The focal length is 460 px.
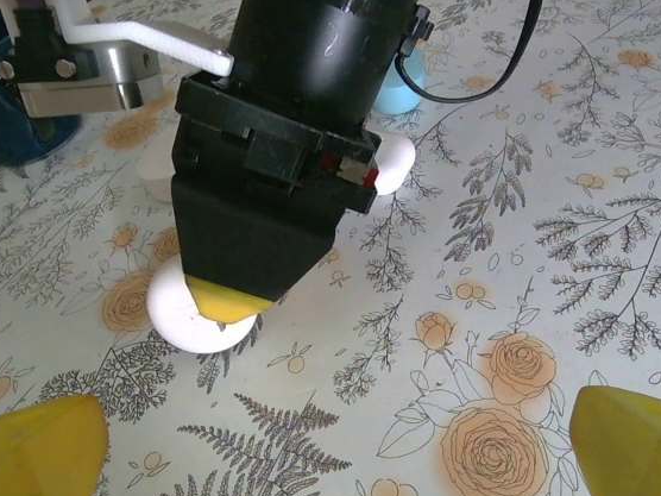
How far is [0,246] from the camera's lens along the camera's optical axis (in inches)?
12.07

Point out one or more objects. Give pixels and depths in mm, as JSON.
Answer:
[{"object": "floral-printed tabletop", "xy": [610, 198], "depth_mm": 244}]

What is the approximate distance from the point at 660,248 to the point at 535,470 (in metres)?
0.13

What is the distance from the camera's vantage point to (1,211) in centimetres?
33.2

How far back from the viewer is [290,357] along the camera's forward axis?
0.716 ft

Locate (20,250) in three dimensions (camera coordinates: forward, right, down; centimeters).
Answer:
(30.0, -20.3, 0.2)

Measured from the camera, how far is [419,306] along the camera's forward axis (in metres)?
0.22

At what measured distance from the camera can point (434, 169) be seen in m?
0.28

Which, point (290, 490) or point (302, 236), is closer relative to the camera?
point (302, 236)

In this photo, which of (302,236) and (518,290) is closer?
(302,236)

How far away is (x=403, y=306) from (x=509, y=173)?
0.11 metres

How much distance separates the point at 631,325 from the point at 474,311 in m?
0.07

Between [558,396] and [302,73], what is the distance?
15.8 cm

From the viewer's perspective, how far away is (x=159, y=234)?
286mm

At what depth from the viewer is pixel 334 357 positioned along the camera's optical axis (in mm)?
214

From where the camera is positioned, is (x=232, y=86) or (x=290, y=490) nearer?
(x=232, y=86)

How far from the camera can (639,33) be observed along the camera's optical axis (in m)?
0.33

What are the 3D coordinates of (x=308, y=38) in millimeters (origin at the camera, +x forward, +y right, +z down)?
(140, -7, -63)
